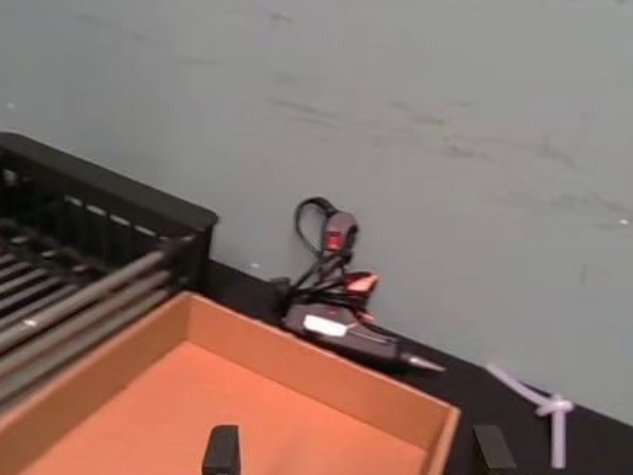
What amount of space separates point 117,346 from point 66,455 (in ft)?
0.21

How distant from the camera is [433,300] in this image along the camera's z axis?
17.78 inches

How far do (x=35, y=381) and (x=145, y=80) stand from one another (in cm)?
29.7

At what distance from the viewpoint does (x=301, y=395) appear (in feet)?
1.26

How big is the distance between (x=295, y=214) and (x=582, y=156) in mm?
220

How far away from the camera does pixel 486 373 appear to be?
17.54 inches

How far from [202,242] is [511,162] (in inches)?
8.59

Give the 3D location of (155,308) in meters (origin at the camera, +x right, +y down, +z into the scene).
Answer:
(-0.107, 0.047, 0.383)

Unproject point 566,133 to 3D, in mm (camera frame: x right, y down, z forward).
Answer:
(163, -68, 373)

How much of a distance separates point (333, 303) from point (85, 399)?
0.598 ft

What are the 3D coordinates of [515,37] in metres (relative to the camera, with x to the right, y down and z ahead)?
(0.127, -0.128, 0.368)

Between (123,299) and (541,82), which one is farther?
(541,82)

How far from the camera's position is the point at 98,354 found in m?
0.33

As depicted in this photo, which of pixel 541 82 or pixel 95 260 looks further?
pixel 95 260

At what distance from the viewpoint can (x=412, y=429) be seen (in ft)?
1.17

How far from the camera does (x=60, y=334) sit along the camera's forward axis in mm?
303

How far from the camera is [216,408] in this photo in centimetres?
35.8

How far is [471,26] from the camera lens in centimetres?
37.7

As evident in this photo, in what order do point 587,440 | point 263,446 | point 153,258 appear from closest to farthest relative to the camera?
point 263,446 < point 153,258 < point 587,440

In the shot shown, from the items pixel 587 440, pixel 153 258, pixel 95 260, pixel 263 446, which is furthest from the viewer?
pixel 95 260

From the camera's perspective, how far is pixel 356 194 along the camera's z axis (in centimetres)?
45.0

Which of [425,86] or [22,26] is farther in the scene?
[22,26]

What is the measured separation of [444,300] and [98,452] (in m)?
0.27
